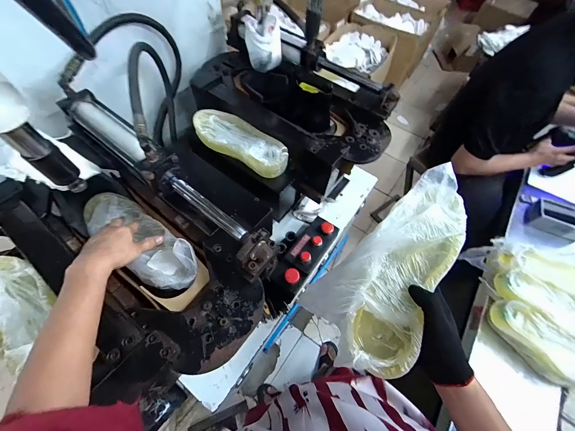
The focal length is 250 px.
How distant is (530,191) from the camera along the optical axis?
3.078 ft

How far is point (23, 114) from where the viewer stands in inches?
9.91

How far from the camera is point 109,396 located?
0.336 metres

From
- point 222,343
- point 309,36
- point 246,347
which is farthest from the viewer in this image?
point 246,347

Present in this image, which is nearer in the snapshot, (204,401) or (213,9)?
(204,401)

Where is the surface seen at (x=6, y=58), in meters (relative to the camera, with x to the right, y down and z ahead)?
(-0.549, -0.307, 0.481)

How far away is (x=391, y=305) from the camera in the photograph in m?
0.358

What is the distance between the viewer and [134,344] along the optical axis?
0.378m

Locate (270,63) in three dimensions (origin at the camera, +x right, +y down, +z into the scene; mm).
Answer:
(-47, -415, 669)

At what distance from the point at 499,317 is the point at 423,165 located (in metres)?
0.779

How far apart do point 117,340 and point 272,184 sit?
1.479ft

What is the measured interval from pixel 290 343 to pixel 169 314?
109.5 cm

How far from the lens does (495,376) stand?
0.742 m

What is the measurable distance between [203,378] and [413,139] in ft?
8.012

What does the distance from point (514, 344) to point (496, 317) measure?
126 mm

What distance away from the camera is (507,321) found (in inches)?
26.71

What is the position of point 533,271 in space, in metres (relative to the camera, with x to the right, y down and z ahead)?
(0.761, 0.172, 0.761)

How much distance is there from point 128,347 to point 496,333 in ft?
3.180

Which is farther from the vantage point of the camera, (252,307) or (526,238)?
(526,238)

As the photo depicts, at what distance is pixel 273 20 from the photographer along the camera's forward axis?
0.624 m

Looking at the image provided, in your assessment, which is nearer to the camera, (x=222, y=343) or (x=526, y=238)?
(x=222, y=343)

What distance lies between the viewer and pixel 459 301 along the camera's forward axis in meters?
1.230

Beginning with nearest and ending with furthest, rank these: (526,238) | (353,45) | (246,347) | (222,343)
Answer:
1. (222,343)
2. (246,347)
3. (526,238)
4. (353,45)
